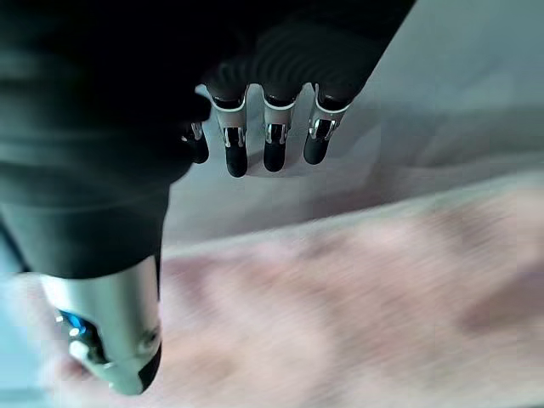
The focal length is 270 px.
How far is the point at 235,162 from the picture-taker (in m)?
0.187

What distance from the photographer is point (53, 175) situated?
44mm

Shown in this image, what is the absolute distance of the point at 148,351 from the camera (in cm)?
8.5

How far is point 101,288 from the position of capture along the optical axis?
0.065 meters

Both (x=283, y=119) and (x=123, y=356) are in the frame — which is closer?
(x=123, y=356)

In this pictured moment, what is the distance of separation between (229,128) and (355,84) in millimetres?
81

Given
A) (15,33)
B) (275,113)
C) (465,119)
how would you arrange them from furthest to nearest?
1. (465,119)
2. (275,113)
3. (15,33)

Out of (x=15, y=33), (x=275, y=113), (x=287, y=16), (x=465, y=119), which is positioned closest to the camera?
(x=15, y=33)

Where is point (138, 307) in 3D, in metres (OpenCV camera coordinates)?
(-0.033, 0.025, 0.074)

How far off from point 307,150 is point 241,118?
0.053m

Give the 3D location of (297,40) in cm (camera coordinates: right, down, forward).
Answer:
(1.0, -4.8, 7.3)

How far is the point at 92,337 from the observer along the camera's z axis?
72mm

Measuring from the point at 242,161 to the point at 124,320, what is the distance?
13.5 centimetres

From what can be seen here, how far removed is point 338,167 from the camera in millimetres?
200

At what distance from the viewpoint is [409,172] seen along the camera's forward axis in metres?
0.199

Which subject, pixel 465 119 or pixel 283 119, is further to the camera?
pixel 465 119

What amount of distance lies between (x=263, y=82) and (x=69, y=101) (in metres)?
0.067

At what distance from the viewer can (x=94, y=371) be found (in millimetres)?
81

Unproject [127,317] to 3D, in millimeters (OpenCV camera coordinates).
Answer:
(-35, 27, 73)

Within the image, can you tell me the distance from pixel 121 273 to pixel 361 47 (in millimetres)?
92

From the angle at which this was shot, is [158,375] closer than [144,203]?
No

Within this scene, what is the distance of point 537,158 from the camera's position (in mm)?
190
